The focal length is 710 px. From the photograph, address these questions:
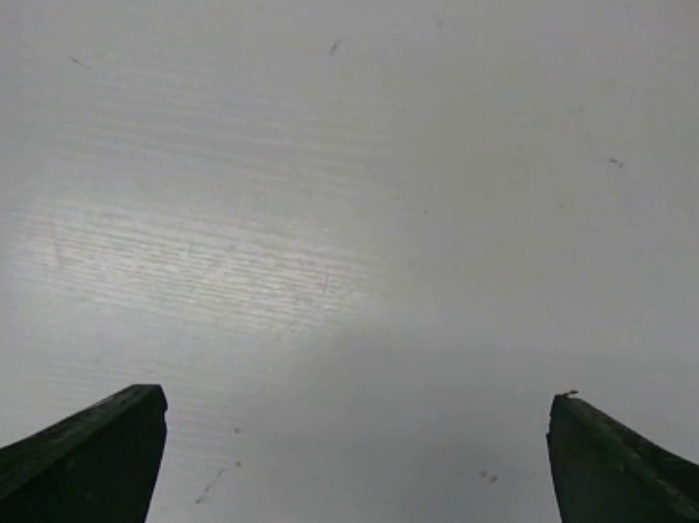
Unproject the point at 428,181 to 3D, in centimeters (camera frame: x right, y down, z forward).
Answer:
(3.7, -3.7, 33.3)

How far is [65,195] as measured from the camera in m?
0.329

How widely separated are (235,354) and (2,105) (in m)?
0.154

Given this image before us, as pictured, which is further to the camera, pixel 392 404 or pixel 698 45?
pixel 698 45

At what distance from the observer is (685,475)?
0.093 m

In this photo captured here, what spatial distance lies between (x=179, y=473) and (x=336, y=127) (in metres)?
0.174

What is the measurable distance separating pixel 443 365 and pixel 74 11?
0.233 meters

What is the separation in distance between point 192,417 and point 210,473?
0.027 meters

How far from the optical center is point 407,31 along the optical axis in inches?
13.40

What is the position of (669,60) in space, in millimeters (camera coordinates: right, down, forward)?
(153, -96, 342)

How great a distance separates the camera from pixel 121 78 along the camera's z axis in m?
0.335

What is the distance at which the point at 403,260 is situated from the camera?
1.079 ft

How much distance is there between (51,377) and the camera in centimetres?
32.0

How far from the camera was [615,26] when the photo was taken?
1.125ft

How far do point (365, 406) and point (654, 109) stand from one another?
0.647 ft

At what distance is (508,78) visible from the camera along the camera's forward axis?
0.339 metres

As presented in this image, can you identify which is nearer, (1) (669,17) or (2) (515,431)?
(2) (515,431)

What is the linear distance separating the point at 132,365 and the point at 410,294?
13.0cm

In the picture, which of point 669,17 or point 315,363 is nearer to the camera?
point 315,363

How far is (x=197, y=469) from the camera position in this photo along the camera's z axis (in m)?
0.317

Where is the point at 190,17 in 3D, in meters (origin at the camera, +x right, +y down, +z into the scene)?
(-0.072, -0.111, 0.339)
